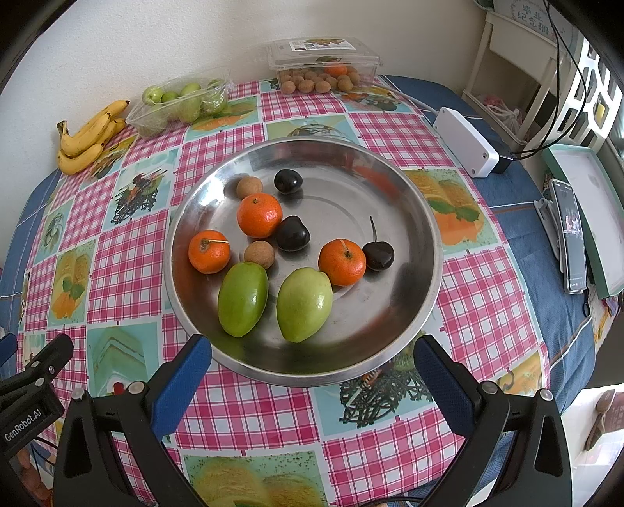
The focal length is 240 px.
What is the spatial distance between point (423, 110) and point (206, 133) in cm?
36.0

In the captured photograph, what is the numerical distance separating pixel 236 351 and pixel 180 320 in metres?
0.049

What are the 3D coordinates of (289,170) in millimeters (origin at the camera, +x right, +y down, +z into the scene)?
(-21, -97, 225)

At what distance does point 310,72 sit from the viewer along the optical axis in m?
0.294

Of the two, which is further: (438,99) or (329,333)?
(438,99)

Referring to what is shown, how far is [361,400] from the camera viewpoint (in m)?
0.161

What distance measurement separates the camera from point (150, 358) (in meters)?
0.172

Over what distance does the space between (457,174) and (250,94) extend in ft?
1.227

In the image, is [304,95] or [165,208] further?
[304,95]

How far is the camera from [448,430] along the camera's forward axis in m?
0.143

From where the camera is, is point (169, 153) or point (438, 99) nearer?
point (169, 153)

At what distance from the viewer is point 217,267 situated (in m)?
0.190

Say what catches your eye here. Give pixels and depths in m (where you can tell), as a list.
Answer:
- round steel tray [394,203]: 0.220 m
- phone [569,238]
- white power box [466,142]: 0.245 m
- green-rimmed tray [589,211]

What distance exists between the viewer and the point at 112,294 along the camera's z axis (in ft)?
0.645

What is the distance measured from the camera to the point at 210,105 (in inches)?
11.33

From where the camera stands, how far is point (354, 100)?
319 millimetres

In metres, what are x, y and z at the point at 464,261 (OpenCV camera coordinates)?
(0.156, -0.007, 0.207)

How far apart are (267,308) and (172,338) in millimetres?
93
